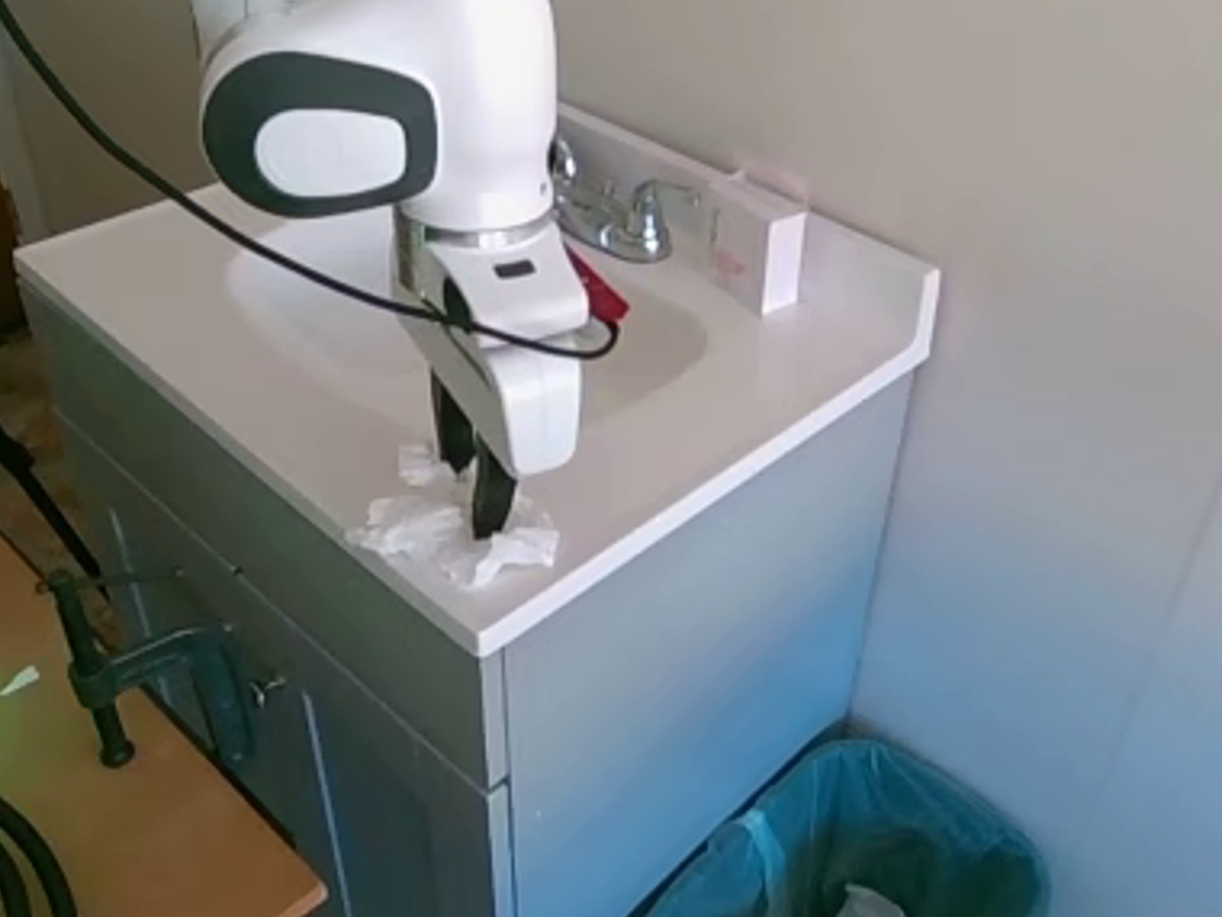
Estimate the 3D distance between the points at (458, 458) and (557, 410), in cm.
16.5
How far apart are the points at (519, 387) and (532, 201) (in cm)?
10.0
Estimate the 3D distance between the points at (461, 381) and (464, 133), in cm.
15.7
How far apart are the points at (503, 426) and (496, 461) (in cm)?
8.3
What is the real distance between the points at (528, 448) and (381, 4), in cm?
23.4
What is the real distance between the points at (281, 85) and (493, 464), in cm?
25.7
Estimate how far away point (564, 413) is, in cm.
67.4
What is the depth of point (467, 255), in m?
0.66
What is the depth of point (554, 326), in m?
0.65
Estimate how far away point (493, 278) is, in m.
0.65
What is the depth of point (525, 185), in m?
0.66
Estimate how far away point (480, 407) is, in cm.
70.2
